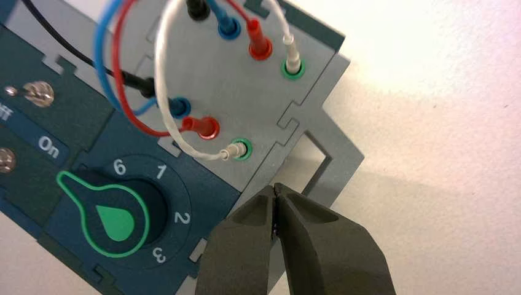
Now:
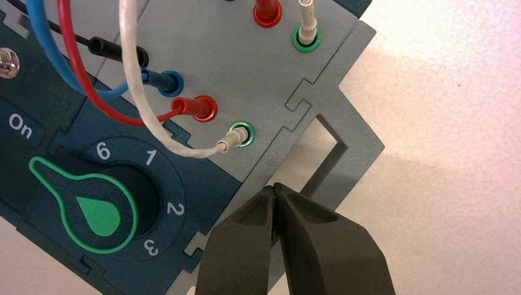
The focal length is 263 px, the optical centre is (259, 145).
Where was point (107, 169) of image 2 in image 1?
[123, 182]
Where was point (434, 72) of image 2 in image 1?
[411, 95]
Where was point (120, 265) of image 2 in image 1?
[130, 274]
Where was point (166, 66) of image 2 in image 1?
[177, 93]
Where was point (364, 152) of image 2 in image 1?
[347, 162]
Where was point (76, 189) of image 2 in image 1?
[96, 199]
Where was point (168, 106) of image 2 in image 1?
[180, 123]
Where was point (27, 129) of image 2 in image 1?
[54, 149]
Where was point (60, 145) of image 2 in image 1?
[82, 163]
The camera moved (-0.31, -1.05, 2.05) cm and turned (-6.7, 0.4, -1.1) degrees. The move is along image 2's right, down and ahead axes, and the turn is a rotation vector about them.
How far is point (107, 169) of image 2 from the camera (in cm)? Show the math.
Same point in image 1: (123, 182)
Lens distortion: small
With the camera's turn undone = (123, 182) rotated by (6.7, -0.4, 1.1) degrees = (122, 148)
Shift in y = 148 - 169 = -21 px
Pixels from centre = 148 - 145 = 3 px
Depth = (focal length × move down - pixels from centre × move ahead) / shift = (263 × (-1.05) - 3 × 2.05) / (-21) = (-276.15 - 6.15) / (-21) = -282.3 / (-21) = 13.4 cm
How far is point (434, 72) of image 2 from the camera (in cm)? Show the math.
Same point in image 1: (411, 95)
Lens distortion: small
With the camera's turn undone = (411, 95) rotated by (6.7, -0.4, 1.1) degrees = (414, 66)
Shift in x = 414 - 434 = -20 px
Pixels from centre = 414 - 259 = 155 px
Depth = (focal length × move right - pixels from centre × move ahead) / shift = (263 × (-0.31) - 155 × 2.05) / (-20) = (-81.53 - 317.75) / (-20) = -399.28 / (-20) = 20.0 cm
